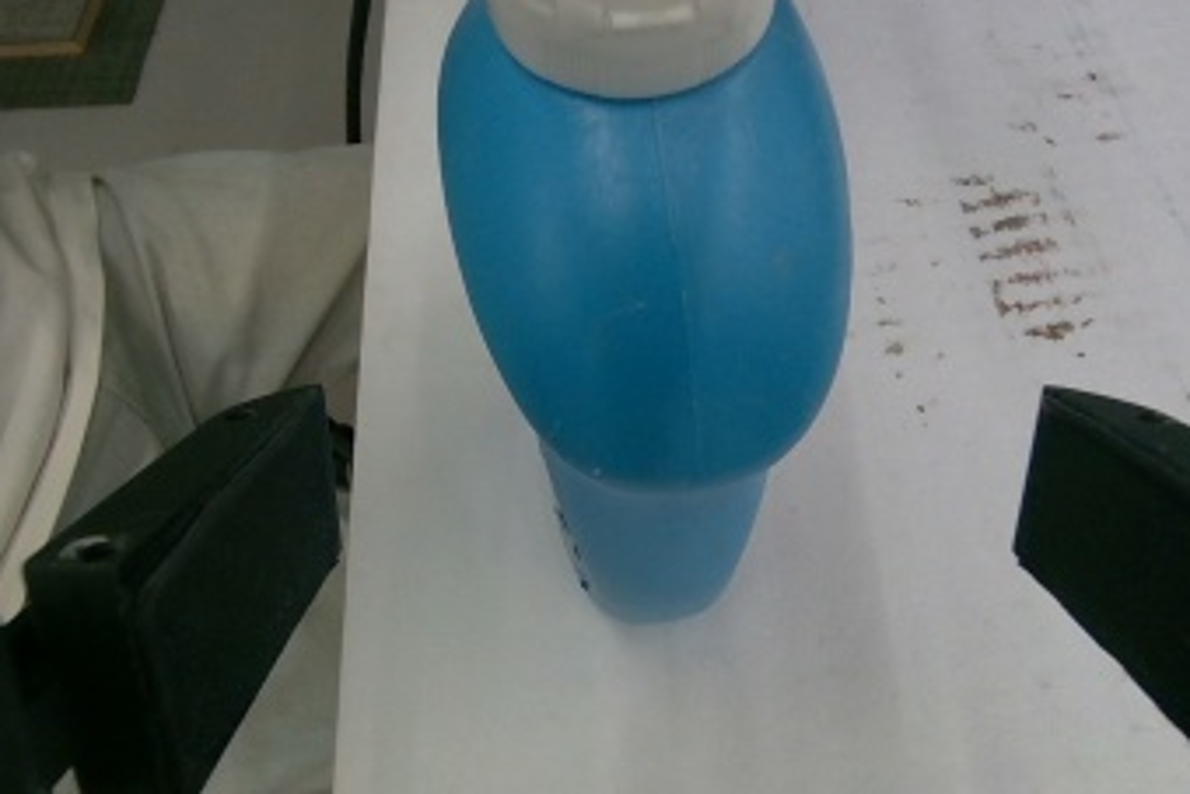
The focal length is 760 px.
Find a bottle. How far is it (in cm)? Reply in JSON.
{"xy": [652, 253], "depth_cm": 8.4}
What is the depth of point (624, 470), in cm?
9.6
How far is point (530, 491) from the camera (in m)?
0.244
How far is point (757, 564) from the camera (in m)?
0.230
